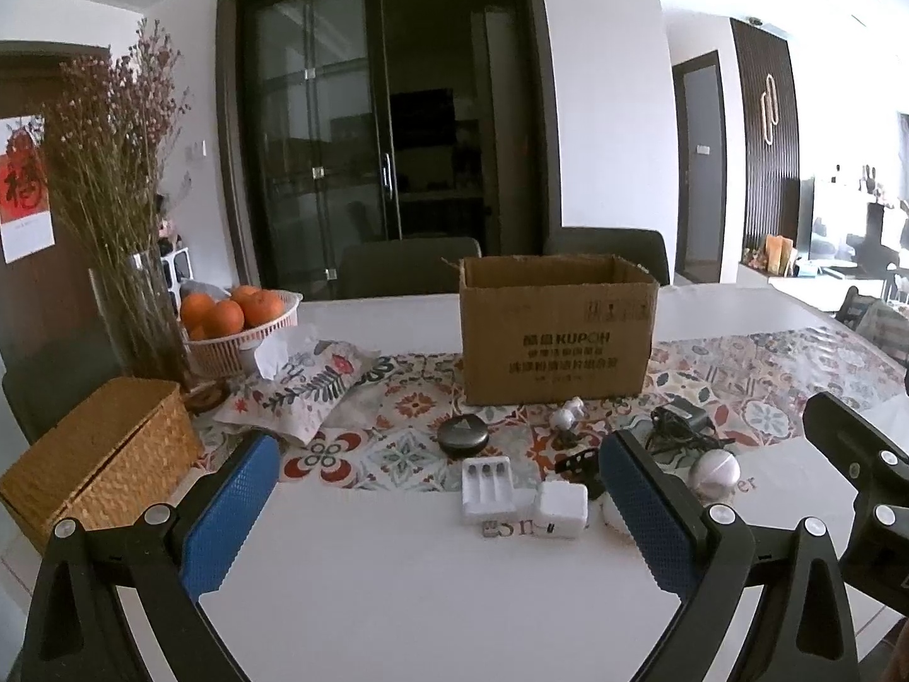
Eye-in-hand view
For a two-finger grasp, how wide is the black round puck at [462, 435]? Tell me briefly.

The black round puck at [462, 435]: about 5.3 cm.

